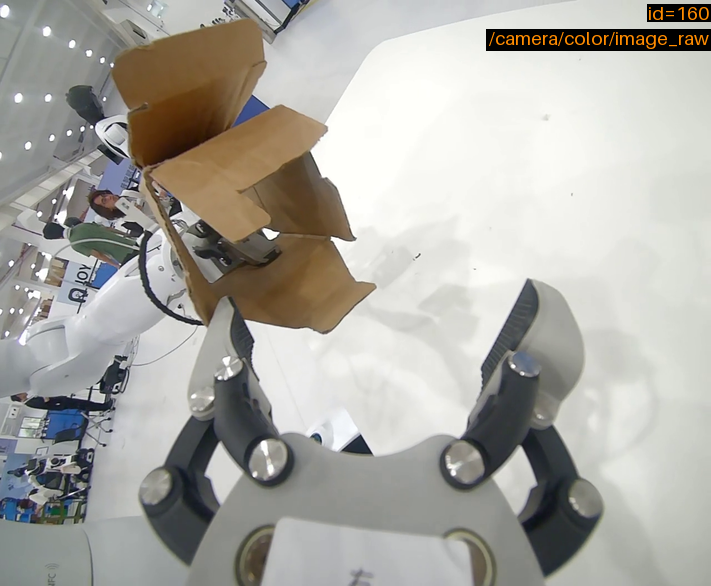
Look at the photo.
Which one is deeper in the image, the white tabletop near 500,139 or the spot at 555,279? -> The white tabletop near 500,139.
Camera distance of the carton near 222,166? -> Approximately 11.3 cm.
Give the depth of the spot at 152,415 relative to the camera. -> Approximately 289.9 cm.
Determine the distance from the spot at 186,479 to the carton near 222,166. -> Approximately 11.4 cm.
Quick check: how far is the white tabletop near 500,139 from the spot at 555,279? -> Approximately 19.0 cm.
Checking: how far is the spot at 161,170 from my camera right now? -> Approximately 11.2 cm.
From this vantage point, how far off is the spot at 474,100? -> Approximately 36.4 cm.
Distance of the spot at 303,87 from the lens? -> Approximately 300.4 cm.
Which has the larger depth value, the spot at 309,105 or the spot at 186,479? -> The spot at 309,105.
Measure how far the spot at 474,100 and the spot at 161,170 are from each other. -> Approximately 40.4 cm.
